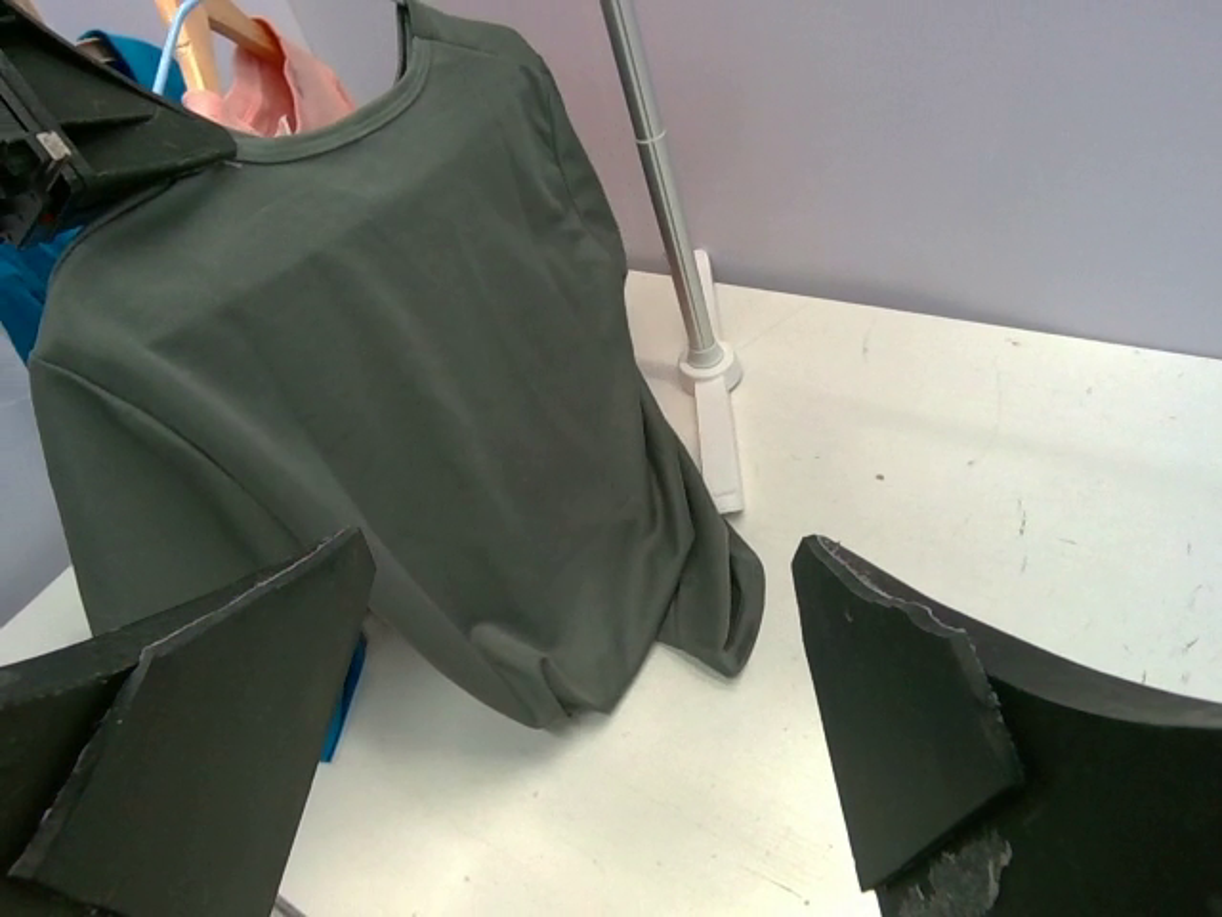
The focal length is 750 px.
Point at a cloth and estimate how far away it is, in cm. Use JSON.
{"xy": [363, 325], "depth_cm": 35.9}
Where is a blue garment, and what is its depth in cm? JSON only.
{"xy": [27, 268], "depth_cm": 37.5}
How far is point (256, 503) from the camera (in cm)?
33.3
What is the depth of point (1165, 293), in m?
0.62
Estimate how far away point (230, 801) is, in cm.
9.8
